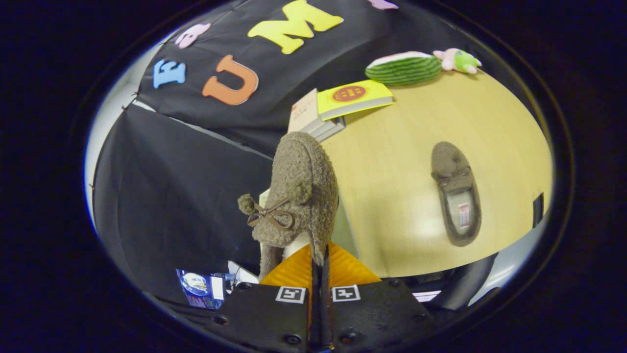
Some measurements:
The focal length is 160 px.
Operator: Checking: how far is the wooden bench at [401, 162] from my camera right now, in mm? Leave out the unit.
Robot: 376
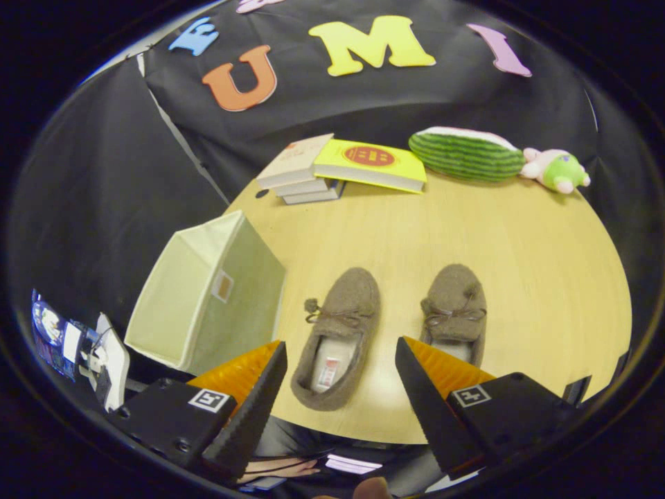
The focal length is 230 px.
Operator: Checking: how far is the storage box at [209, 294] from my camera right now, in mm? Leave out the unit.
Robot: 241
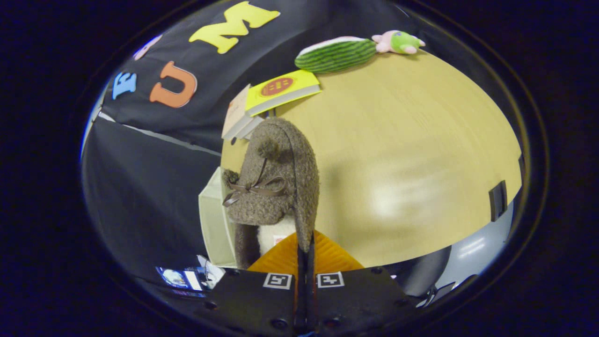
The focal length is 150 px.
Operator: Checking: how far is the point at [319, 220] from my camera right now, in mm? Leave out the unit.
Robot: 355
